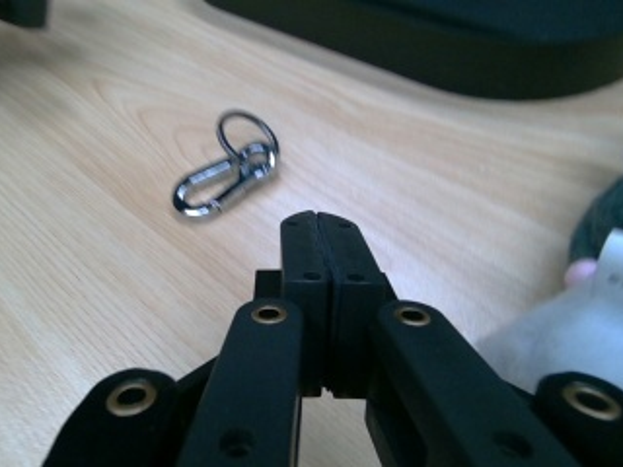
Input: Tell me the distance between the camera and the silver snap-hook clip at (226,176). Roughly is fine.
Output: It's 18 cm away.
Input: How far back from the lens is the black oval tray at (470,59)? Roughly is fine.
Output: 19 cm or so.
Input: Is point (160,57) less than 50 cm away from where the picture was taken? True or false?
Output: true
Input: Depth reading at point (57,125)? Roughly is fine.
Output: Its depth is about 21 cm.
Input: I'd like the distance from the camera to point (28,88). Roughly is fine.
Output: Roughly 23 cm from the viewpoint.
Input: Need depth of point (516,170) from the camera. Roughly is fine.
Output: The camera is 18 cm from point (516,170).
